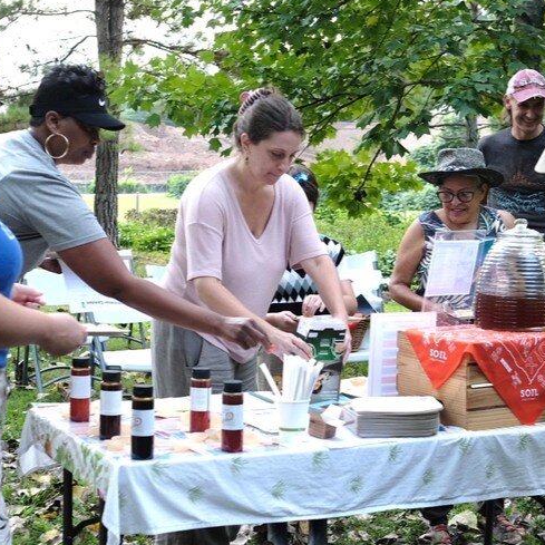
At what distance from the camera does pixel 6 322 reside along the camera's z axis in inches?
70.8

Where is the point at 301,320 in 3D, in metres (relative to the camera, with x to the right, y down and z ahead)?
(0.09, 0.15, 2.88)

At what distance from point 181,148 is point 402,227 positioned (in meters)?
23.5

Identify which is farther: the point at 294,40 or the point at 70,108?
the point at 294,40

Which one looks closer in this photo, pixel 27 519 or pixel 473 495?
pixel 473 495

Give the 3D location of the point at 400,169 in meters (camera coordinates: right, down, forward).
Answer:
(0.98, -0.78, 7.26)

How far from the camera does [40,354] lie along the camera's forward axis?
8.38m

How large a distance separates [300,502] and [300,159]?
495 centimetres

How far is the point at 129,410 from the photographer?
301 cm

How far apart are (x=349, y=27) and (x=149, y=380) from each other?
3.01 m

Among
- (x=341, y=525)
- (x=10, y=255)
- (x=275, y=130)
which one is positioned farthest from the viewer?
(x=341, y=525)

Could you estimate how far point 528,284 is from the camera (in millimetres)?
2942

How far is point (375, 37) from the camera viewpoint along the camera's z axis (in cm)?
684

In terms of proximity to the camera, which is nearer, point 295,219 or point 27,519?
point 295,219

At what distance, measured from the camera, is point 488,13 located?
20.6ft

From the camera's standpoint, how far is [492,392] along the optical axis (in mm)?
2849

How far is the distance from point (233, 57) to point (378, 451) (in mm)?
5012

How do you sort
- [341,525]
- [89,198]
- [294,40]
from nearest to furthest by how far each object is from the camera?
1. [341,525]
2. [294,40]
3. [89,198]

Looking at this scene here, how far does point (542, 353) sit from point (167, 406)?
3.90ft

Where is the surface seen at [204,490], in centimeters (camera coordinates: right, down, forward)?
(-18, 57, 247)

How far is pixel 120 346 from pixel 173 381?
19.0 ft

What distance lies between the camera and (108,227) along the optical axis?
1170 centimetres

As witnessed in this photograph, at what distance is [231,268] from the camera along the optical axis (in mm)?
3328
